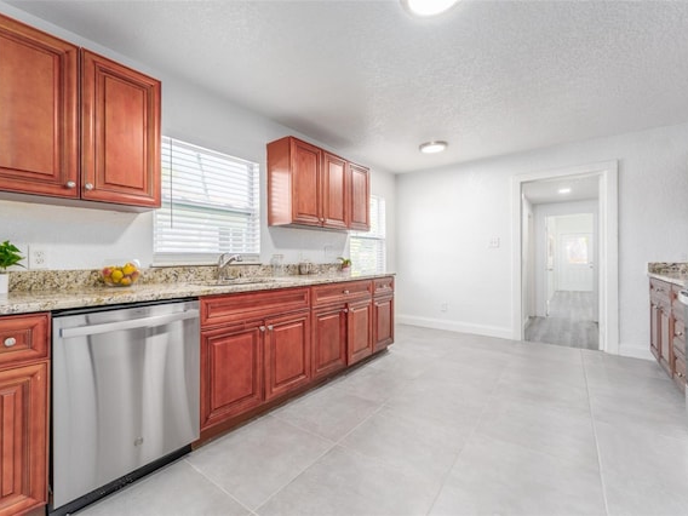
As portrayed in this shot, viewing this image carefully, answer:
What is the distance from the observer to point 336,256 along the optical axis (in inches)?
162

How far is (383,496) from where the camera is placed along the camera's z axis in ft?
4.94

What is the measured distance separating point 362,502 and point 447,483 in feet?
1.42

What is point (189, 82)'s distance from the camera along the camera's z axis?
250cm

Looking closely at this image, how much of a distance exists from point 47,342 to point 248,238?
5.93 ft

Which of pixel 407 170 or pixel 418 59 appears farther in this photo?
pixel 407 170

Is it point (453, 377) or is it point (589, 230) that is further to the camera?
point (589, 230)

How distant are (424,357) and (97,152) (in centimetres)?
326

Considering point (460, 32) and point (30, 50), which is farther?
point (460, 32)

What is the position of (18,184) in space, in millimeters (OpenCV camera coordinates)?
(-1543, -347, 1521)

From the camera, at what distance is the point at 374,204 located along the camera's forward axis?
16.0ft

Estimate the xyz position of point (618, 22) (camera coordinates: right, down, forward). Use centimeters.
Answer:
(157, -135, 191)

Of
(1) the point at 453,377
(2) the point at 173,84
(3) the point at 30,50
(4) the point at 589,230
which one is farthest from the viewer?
(4) the point at 589,230

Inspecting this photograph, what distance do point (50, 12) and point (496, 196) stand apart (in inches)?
179

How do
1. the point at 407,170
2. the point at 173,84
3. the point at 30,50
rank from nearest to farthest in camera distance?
the point at 30,50, the point at 173,84, the point at 407,170

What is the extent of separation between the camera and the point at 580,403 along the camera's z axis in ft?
8.04

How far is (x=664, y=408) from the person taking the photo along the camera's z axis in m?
2.37

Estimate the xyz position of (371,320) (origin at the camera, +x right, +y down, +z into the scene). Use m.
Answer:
(0.27, 0.63, 3.33)

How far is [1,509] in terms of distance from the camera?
3.89 feet

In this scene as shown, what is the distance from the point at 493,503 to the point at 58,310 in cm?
203

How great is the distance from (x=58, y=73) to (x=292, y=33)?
1258 mm

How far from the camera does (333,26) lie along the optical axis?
6.31 ft

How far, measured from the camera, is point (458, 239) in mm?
4754
